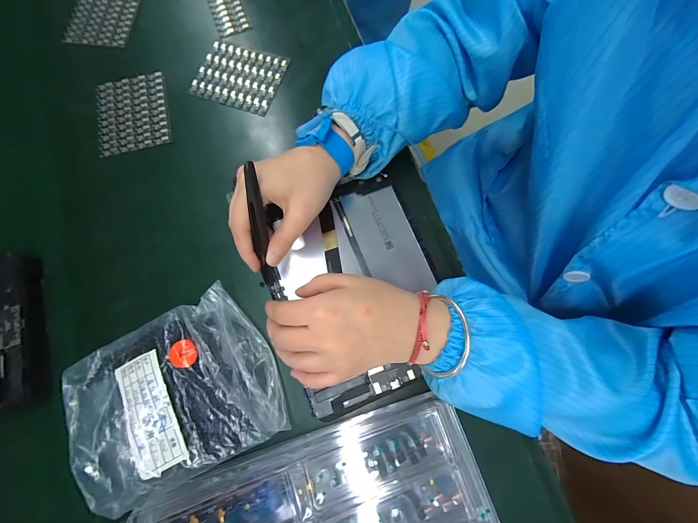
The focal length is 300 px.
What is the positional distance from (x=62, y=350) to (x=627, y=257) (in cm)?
49.4

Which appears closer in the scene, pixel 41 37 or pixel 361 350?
pixel 361 350

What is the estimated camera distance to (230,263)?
30.8 centimetres

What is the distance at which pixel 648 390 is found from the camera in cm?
19.7

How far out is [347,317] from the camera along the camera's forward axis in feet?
0.706

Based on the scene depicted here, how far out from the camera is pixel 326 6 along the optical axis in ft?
1.257

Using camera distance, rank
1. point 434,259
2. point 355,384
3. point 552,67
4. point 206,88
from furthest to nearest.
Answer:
1. point 206,88
2. point 434,259
3. point 355,384
4. point 552,67

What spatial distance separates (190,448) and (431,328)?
0.737ft

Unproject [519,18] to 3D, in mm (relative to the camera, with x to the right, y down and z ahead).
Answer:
(126, -180, 222)

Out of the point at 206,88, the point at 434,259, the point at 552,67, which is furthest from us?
the point at 206,88

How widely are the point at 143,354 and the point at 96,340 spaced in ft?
0.219

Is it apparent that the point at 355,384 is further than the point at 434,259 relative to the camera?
No

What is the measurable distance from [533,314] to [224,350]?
10.41 inches

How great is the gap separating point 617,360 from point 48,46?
2.229ft

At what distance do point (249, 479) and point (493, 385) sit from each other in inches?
8.08

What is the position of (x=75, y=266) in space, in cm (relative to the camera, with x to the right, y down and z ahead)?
(-29.5, 0.5, 32.2)

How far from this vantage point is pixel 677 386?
199 mm

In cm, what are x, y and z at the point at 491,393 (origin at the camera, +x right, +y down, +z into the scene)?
(9.9, 9.2, 20.9)

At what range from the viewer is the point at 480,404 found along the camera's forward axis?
21.5 centimetres

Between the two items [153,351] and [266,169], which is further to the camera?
[153,351]

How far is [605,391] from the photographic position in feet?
0.664

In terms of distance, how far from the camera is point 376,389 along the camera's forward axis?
25.3 cm

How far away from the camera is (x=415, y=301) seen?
0.745 ft
